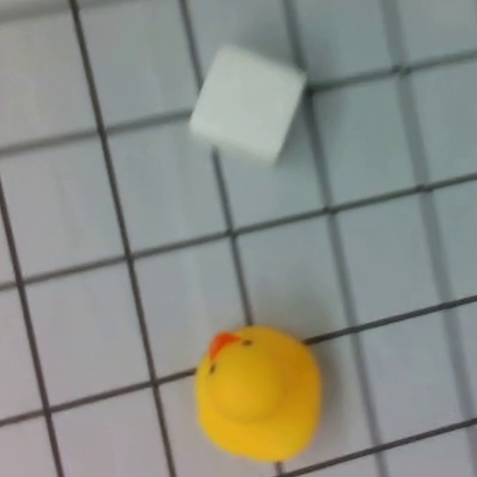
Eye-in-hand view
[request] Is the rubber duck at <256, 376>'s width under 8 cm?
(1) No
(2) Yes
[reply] 2
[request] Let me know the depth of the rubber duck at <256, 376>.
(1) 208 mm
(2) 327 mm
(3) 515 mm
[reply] 2
